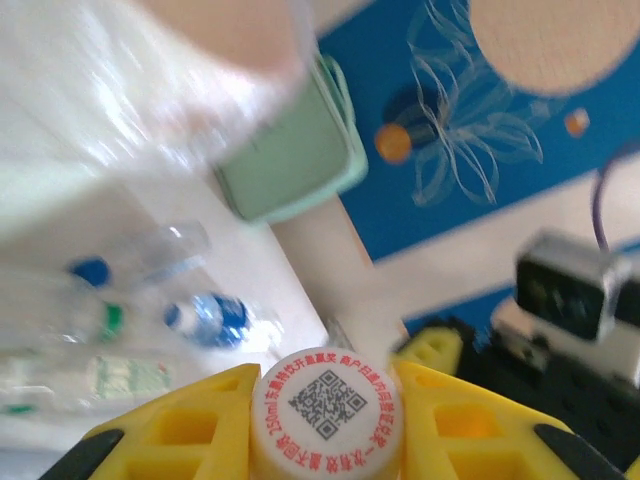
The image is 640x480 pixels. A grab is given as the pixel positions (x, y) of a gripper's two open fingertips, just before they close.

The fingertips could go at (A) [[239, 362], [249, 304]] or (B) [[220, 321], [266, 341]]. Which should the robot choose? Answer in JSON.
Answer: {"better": "A", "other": "finger_hits_object"}

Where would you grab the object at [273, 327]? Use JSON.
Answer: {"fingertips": [[207, 291], [233, 355]]}

